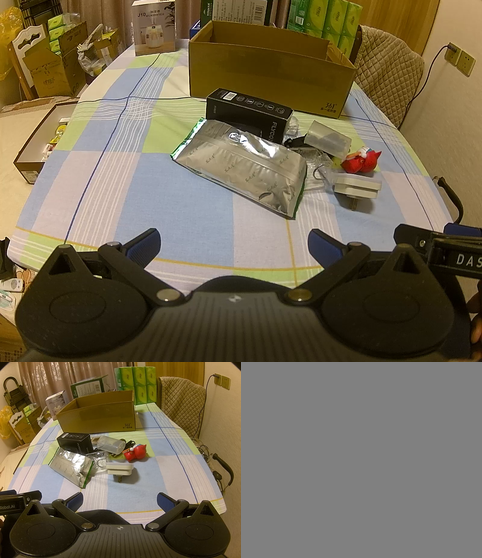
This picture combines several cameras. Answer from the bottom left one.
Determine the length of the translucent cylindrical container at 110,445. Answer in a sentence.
The span of the translucent cylindrical container at 110,445 along its longest direction is 3.3 inches.
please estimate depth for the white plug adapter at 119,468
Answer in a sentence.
The white plug adapter at 119,468 has a depth from the camera of 10.1 inches.
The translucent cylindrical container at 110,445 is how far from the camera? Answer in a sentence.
From the look of it, the translucent cylindrical container at 110,445 is 12.7 inches from the camera.
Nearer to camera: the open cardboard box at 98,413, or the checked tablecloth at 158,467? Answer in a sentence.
Between the checked tablecloth at 158,467 and the open cardboard box at 98,413, the nearer to the camera turns out to be the checked tablecloth.
